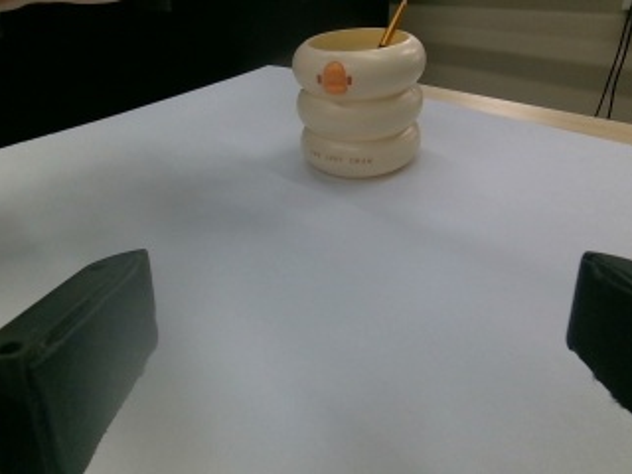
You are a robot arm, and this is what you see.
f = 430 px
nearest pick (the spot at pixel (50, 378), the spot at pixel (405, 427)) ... spot at pixel (50, 378)
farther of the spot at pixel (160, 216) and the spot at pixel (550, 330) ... spot at pixel (160, 216)
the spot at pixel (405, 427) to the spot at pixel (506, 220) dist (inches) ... 6.6
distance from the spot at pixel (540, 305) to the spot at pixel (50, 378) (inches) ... 8.8
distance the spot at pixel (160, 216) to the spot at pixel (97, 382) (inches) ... 10.9
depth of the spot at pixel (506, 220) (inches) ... 11.2
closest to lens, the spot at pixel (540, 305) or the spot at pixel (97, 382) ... spot at pixel (97, 382)
